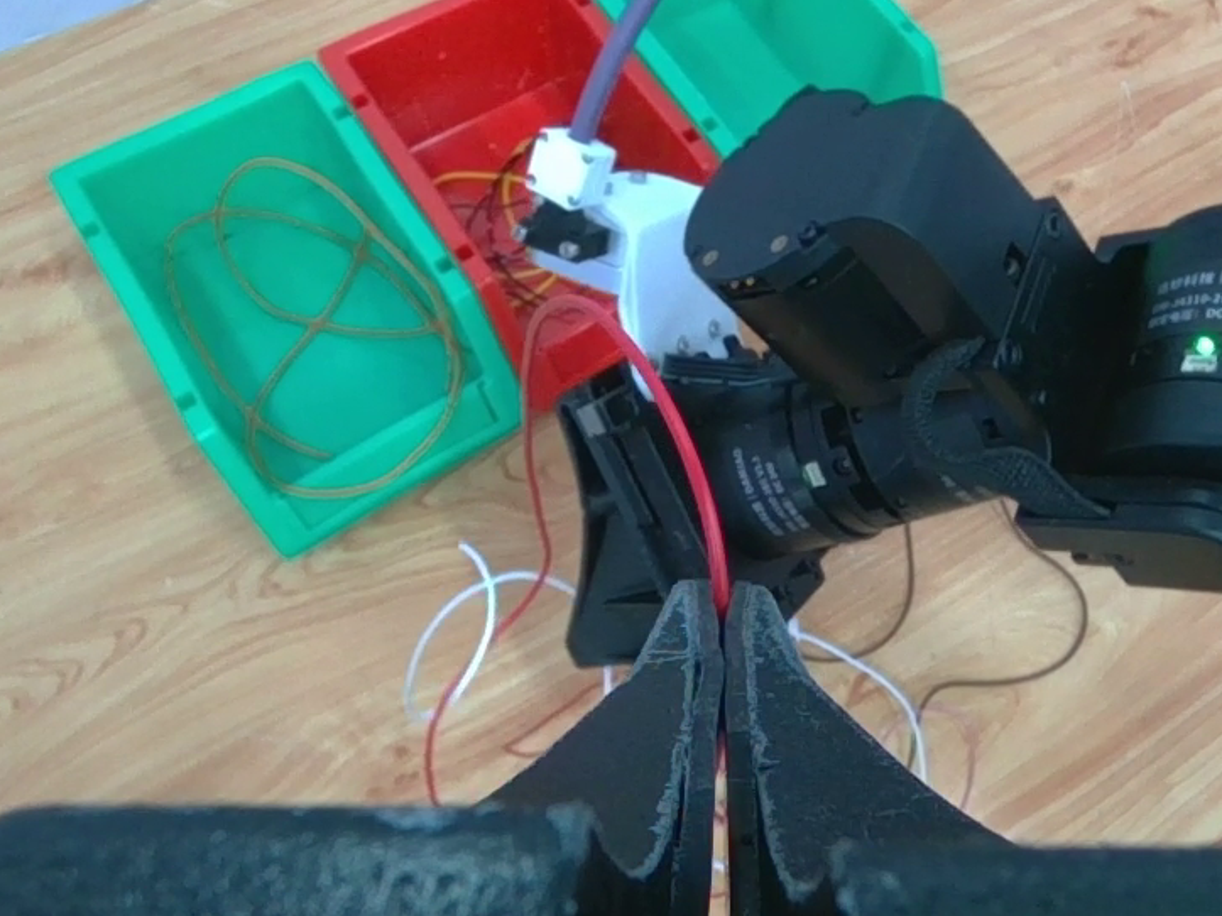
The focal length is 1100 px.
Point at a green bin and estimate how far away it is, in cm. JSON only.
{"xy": [188, 125], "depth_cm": 45.9}
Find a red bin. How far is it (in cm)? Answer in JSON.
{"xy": [441, 19], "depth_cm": 49.3}
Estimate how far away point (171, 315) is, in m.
0.464
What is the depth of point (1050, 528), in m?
0.256
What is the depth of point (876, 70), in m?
0.536
